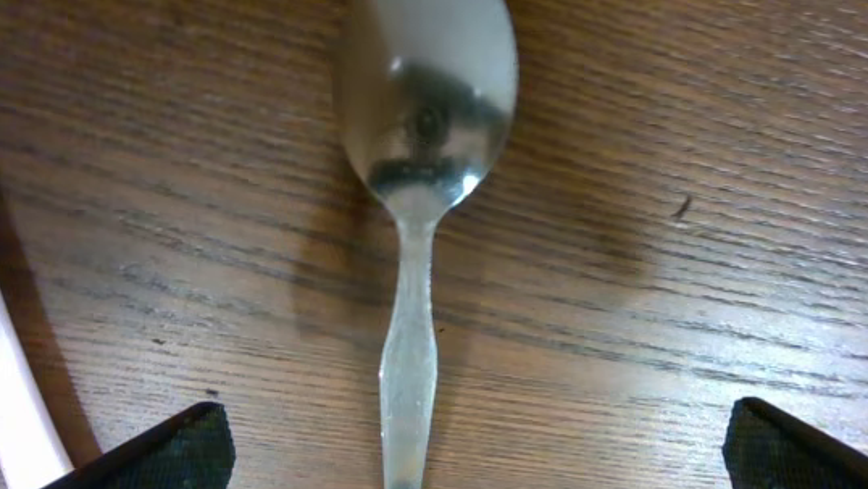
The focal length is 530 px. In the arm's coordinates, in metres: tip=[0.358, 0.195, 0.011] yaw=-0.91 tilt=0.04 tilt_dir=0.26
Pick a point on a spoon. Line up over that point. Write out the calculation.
Spoon: at (425, 83)
Going straight down, the gripper lands at: (477, 360)
Gap right in the image ≈ -0.009 m
Gap up in the image ≈ 0.059 m
Image right, in the arm's axes = (cos(yaw), sin(yaw)) = (cos(-0.91), sin(-0.91)) = (0.614, -0.790)
Image up, in the arm's axes = (-sin(yaw), cos(yaw)) = (0.790, 0.614)
Move = gap right × image right + gap up × image up = -0.009 × (0.614, -0.790) + 0.059 × (0.790, 0.614) = (0.041, 0.043) m
New position = tip + move = (0.358, 0.195) + (0.041, 0.043) = (0.399, 0.238) m
Length of the move = √(0.041² + 0.043²) = 0.059 m
Lined up before the move (within 0.02 m)? 0.059 ≥ 0.02, so no
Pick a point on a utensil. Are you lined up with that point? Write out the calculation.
Utensil: at (34, 462)
Going straight down, the gripper lands at: (477, 360)
Gap right in the image ≈ -0.100 m
Gap up in the image ≈ -0.025 m
Image right, in the arm's axes = (cos(yaw), sin(yaw)) = (cos(-0.91), sin(-0.91)) = (0.614, -0.790)
Image up, in the arm's axes = (-sin(yaw), cos(yaw)) = (0.790, 0.614)
Move = gap right × image right + gap up × image up = -0.100 × (0.614, -0.790) + (-0.025) × (0.790, 0.614) = (-0.081, 0.064) m
New position = tip + move = (0.358, 0.195) + (-0.081, 0.064) = (0.277, 0.259) m
Length of the move = √((-0.081)² + 0.064²) = 0.103 m
Lined up (within 0.02 m)? 0.103 ≥ 0.02, so no
